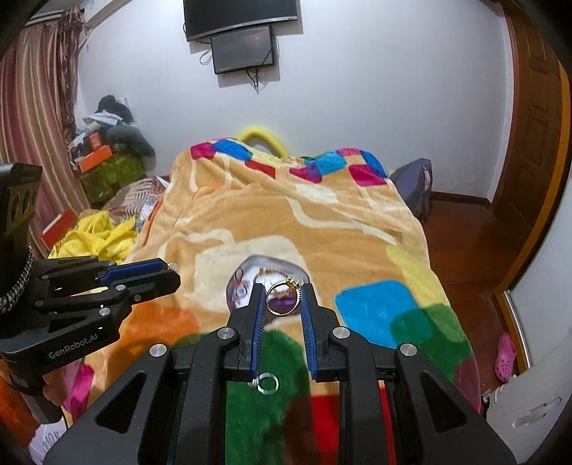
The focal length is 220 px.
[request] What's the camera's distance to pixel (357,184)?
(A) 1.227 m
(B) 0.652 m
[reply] B
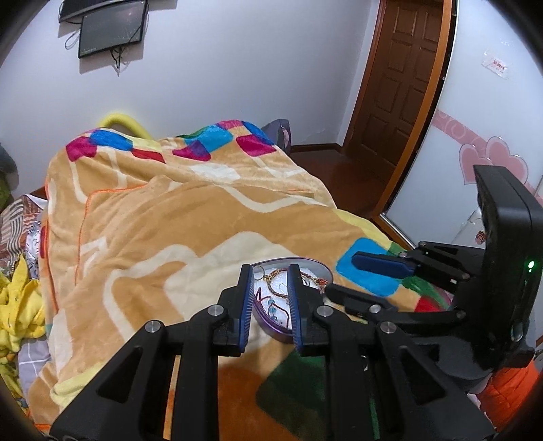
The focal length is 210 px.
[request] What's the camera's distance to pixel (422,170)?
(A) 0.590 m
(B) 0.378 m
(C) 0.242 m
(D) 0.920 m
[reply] D
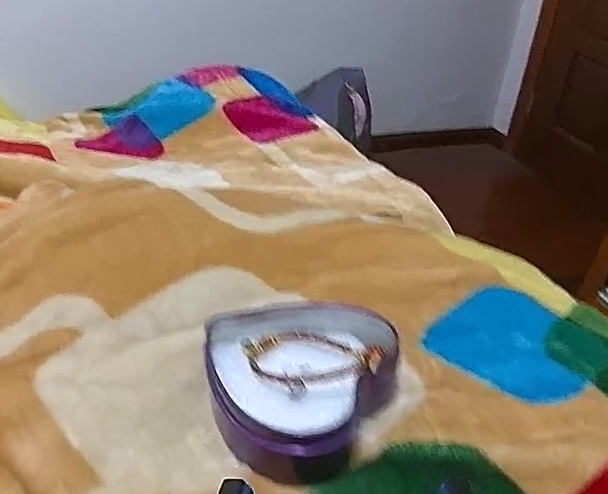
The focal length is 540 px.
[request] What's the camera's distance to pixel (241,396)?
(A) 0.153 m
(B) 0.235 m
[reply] B
